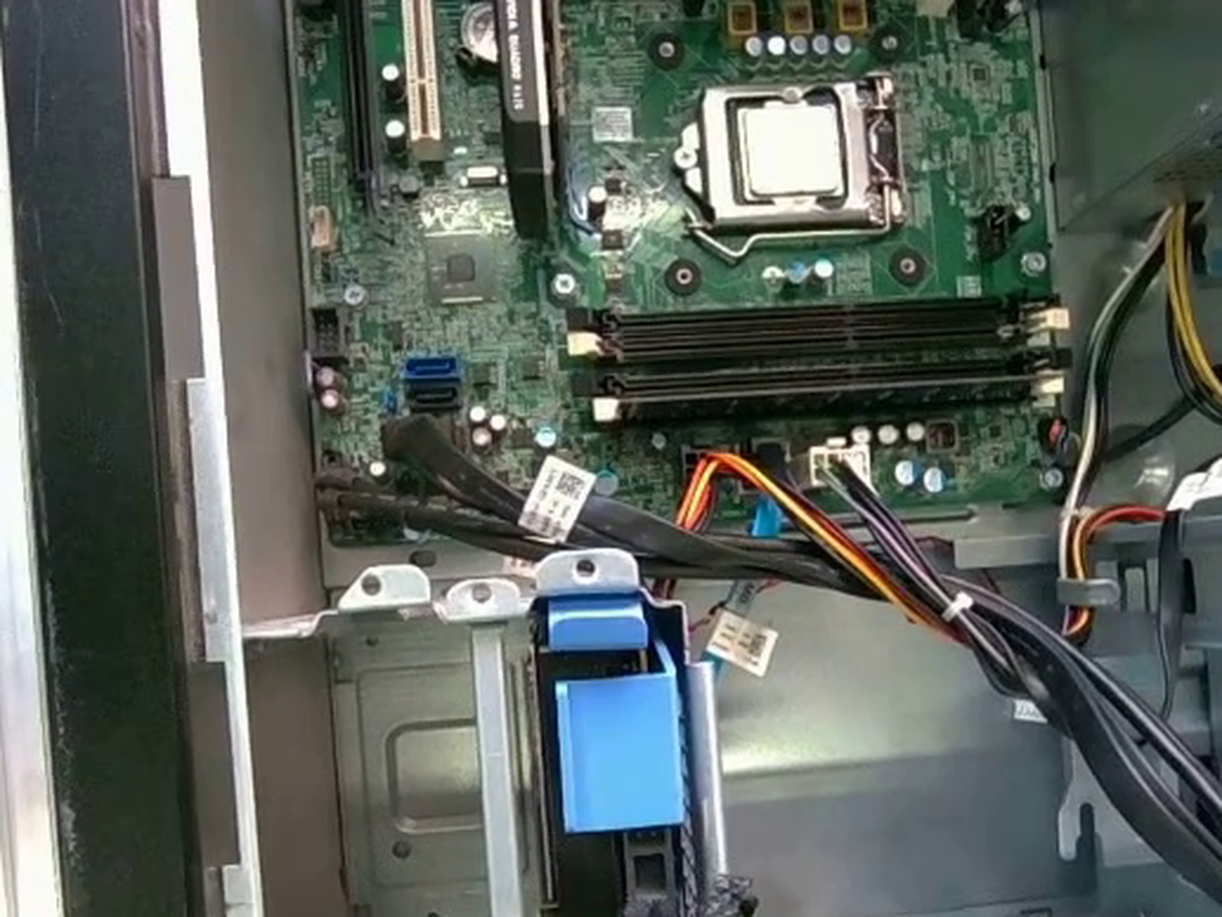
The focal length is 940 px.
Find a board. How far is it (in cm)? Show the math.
Location: (426, 272)
Endpoints: (305, 259), (1047, 253)
Size in pixels = √((1047 − 305)² + (259 − 253)²) = 742 px
True size ≈ 24.3 cm
Depth = focal length × true size ÷ size in pixels = 940 × 24.3 ÷ 742 = 30.8 cm
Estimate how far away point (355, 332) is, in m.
0.294
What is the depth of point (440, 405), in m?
0.293
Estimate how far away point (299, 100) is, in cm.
29.4
